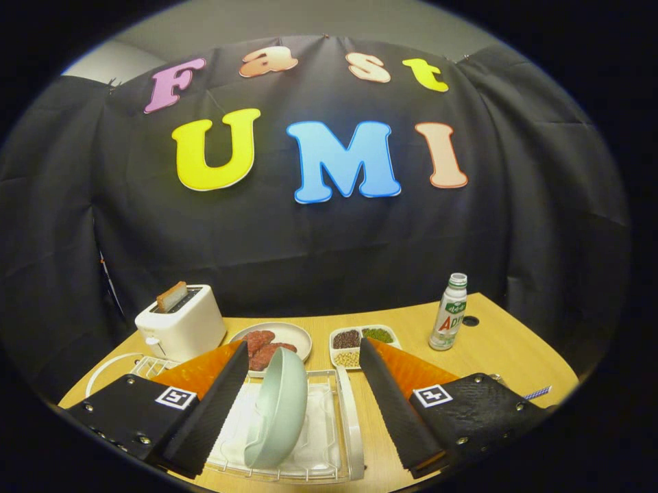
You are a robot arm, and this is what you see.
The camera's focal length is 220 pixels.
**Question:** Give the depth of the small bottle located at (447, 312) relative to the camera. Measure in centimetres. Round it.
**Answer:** about 37 cm

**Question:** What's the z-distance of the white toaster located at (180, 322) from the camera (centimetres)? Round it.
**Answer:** about 32 cm

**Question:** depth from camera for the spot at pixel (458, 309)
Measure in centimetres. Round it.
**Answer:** about 36 cm

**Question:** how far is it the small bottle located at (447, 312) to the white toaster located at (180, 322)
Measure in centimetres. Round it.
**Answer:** about 50 cm

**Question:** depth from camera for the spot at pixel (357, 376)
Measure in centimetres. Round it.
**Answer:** about 36 cm

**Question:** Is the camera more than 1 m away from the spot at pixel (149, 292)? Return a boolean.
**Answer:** false

